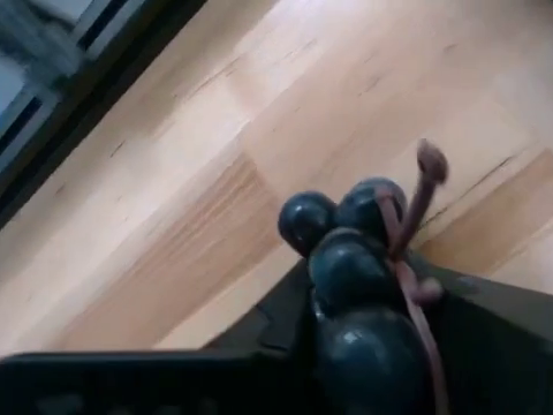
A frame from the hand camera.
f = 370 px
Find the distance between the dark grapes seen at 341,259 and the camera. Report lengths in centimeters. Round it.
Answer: ~8 cm
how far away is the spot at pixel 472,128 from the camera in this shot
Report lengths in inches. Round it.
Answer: ~4 in
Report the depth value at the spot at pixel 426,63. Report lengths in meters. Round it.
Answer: ~0.11 m
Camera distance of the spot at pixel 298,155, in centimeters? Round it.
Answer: ~13 cm
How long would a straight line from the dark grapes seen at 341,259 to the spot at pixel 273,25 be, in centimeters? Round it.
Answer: ~10 cm
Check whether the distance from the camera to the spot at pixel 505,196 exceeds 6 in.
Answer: Nope
